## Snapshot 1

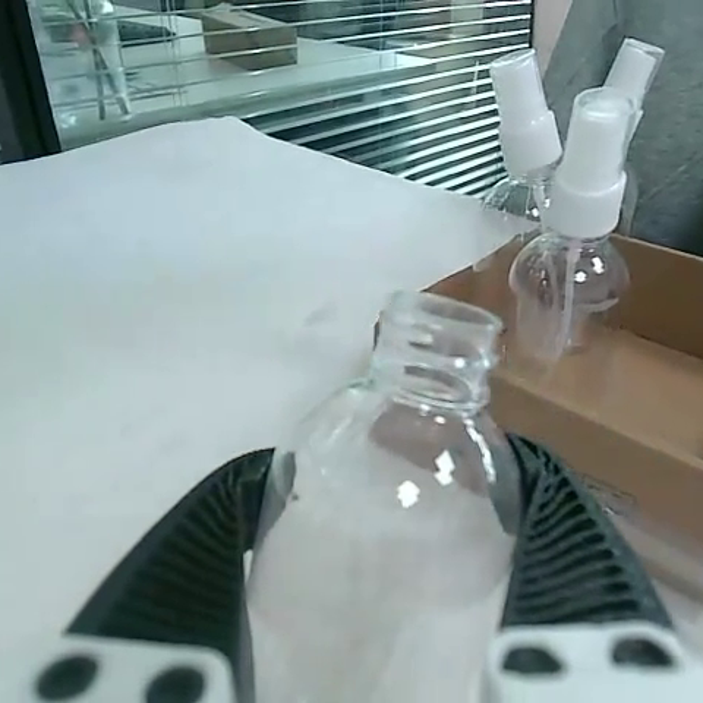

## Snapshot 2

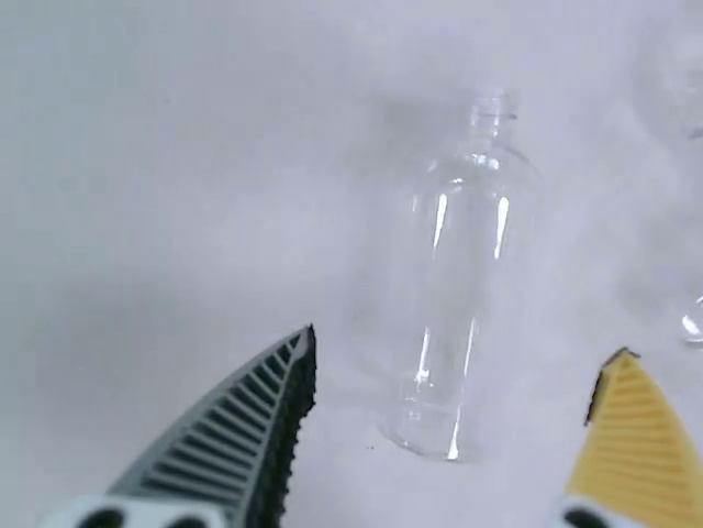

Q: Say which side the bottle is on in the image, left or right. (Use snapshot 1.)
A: right
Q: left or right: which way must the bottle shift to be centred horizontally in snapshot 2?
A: left
